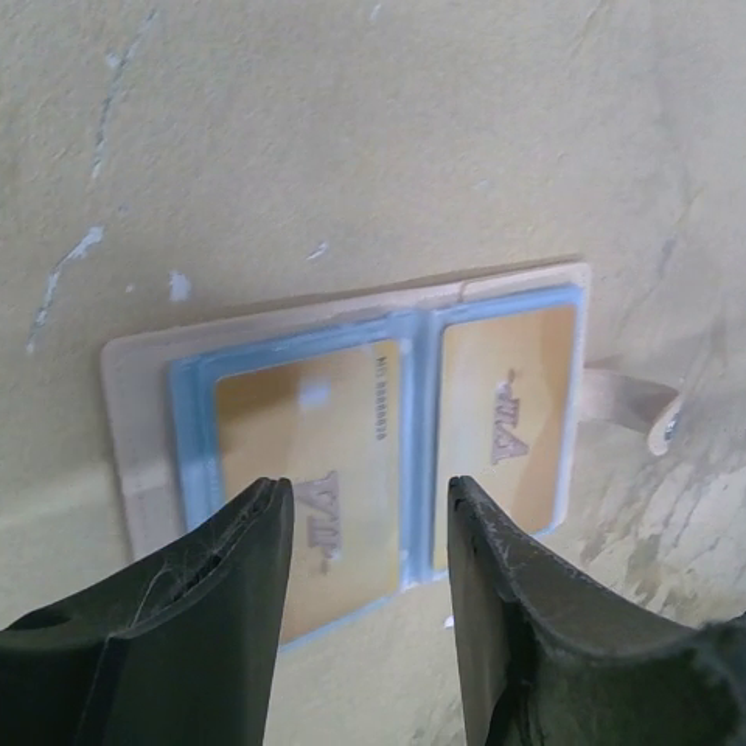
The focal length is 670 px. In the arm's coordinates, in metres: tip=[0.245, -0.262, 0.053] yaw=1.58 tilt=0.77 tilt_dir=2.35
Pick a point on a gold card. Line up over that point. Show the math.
Gold card: at (308, 411)
Going straight down, the gripper lands at: (288, 433)
Gap right in the picture ~ 0.006 m
Gap up in the picture ~ 0.005 m
Picture right, in the arm's axes = (cos(yaw), sin(yaw)) = (cos(1.58), sin(1.58)) = (-0.009, 1.000)
Picture up, in the arm's axes = (-sin(yaw), cos(yaw)) = (-1.000, -0.009)
Move = gap right * picture right + gap up * picture up = 0.006 * (-0.009, 1.000) + 0.005 * (-1.000, -0.009) = (-0.005, 0.006) m
Target = tip + move = (0.245, -0.262) + (-0.005, 0.006) = (0.240, -0.256) m
Distance to move = sqrt((-0.005)**2 + 0.006**2) = 0.008 m
Lined up before the move (within 0.02 m)? 0.008 < 0.02, so yes
